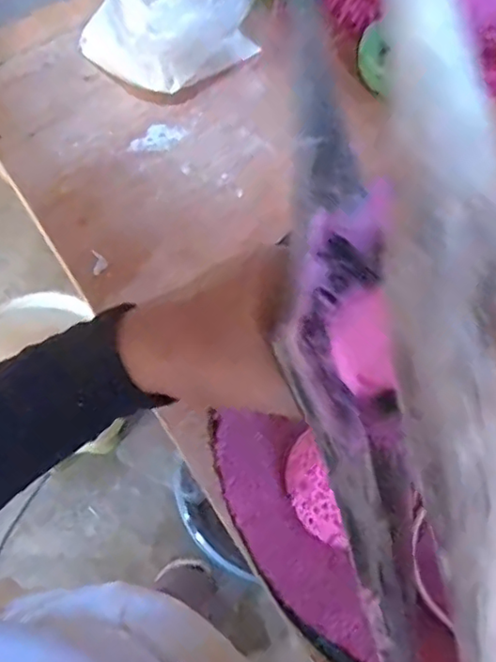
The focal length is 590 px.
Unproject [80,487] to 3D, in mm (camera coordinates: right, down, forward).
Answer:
(-353, 330, 1235)

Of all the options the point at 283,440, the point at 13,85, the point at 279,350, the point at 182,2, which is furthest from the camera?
the point at 13,85

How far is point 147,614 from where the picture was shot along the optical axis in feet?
1.418

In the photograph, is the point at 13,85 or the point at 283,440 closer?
the point at 283,440

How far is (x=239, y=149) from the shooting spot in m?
0.454

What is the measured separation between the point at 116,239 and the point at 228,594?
2.912ft

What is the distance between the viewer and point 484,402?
0.183 metres

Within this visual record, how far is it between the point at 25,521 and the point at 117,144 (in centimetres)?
100.6

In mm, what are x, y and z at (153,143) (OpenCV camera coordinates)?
(-74, -148, 459)

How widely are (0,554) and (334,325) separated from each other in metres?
1.197

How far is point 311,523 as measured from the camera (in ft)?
1.171

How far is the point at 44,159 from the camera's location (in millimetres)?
447

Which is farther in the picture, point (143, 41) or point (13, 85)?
point (13, 85)

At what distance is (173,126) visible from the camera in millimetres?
464

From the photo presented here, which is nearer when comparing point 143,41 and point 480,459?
point 480,459

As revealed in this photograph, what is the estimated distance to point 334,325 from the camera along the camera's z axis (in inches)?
8.85

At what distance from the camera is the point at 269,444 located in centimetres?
37.2

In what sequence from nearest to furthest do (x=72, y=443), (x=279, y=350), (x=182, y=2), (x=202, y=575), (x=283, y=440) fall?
(x=279, y=350)
(x=72, y=443)
(x=283, y=440)
(x=182, y=2)
(x=202, y=575)

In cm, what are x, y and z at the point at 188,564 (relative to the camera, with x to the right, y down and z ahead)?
(-11.6, 45.5, 114.7)

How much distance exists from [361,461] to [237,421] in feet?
0.495

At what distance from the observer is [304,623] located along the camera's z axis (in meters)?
0.336

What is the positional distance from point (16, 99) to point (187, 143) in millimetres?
147

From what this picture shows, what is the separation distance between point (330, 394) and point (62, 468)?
3.731ft
